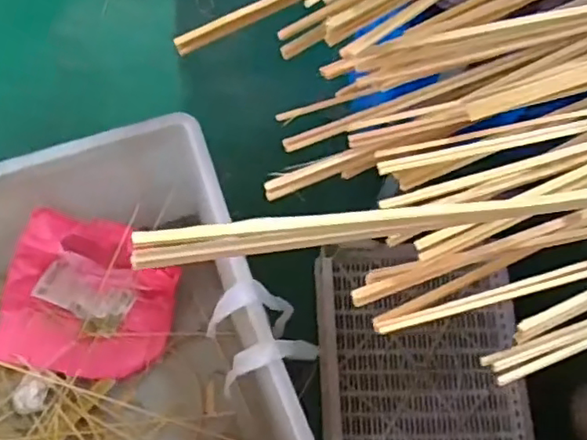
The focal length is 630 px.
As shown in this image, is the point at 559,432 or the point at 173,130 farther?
the point at 559,432

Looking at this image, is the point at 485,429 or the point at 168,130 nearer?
the point at 168,130

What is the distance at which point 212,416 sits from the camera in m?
0.840

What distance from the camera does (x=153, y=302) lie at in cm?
89.2

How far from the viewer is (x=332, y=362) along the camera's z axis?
82.7 cm

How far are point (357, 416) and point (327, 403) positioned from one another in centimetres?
4.6

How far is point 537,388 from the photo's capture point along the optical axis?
2.966 feet

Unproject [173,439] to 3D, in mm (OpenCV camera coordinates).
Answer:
(-159, 292, 828)

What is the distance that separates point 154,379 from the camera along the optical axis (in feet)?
2.888

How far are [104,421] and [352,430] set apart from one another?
32.7 centimetres

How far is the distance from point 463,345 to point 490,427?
0.349 ft

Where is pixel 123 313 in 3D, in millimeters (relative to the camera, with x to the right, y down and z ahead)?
(-239, 132, 873)

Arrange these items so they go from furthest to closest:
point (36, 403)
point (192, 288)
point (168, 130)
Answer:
point (192, 288), point (36, 403), point (168, 130)

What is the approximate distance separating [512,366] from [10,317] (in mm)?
795

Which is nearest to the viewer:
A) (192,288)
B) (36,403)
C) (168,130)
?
(168,130)

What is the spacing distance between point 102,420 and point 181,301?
0.638 feet

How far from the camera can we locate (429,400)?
0.825m

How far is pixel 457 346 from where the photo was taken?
33.12 inches

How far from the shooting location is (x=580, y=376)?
0.862 metres

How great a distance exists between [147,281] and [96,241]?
0.287 feet

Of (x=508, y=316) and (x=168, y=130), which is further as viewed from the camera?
(x=508, y=316)

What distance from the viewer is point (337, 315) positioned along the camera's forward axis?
33.08 inches

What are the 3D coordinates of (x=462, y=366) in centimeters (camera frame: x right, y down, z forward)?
(22.3, 19.3, 83.6)
